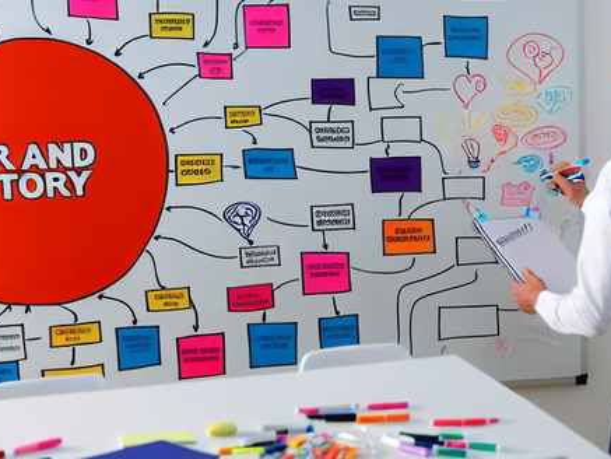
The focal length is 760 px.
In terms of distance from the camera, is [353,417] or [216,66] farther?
[216,66]

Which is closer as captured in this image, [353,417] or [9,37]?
[353,417]

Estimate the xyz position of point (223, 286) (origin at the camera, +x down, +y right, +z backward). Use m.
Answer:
(0.20, -0.29, -2.72)

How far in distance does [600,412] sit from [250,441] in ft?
6.63

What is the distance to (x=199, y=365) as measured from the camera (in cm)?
274

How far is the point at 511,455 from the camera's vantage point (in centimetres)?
145

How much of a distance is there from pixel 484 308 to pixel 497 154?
0.59m

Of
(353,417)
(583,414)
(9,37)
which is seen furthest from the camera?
(583,414)

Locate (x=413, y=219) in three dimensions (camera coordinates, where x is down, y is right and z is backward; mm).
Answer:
(-39, 401, -2814)

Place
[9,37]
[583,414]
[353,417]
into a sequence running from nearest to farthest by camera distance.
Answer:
[353,417] → [9,37] → [583,414]

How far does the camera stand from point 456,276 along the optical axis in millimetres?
2868

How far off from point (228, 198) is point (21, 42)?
0.85 m

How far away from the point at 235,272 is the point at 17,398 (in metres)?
0.93

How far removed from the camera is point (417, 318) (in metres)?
2.85

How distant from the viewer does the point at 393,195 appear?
279 centimetres

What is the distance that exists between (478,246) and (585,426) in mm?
897

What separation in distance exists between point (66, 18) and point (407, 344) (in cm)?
166

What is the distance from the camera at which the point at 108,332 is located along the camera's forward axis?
8.77 feet

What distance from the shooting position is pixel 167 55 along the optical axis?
262 cm

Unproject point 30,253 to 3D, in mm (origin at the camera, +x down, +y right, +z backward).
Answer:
(82, -925, -2580)

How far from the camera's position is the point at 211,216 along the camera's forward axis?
2688mm

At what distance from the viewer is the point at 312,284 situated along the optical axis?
2778mm

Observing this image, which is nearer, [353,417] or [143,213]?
[353,417]
